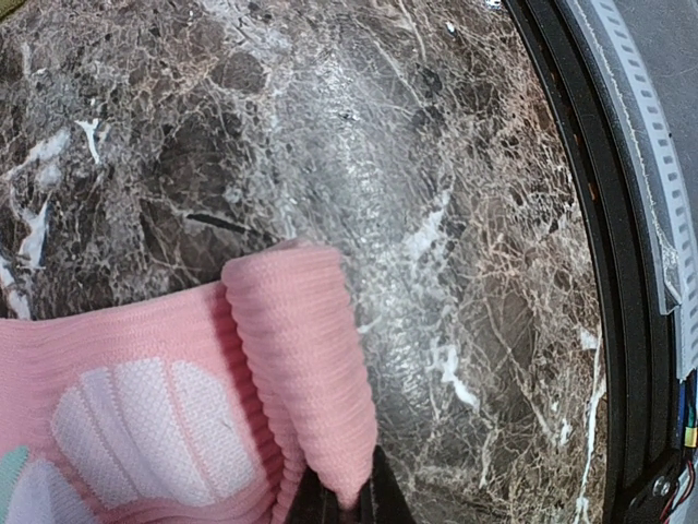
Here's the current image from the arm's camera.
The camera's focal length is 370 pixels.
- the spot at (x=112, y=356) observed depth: 8.4 centimetres
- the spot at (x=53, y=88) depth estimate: 8.9 centimetres
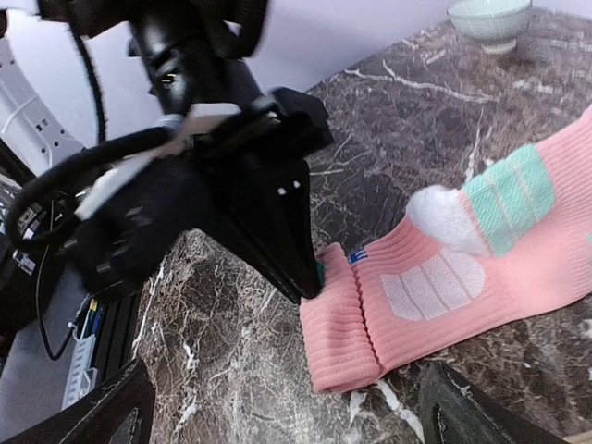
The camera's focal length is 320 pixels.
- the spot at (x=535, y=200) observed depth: 11.4 centimetres
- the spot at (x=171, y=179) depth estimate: 9.4 centimetres
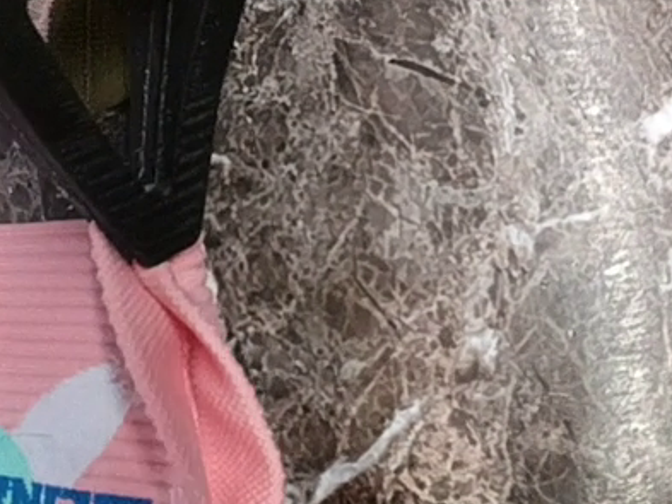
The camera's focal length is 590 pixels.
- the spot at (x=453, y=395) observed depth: 12.8 centimetres
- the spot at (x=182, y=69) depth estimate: 9.9 centimetres
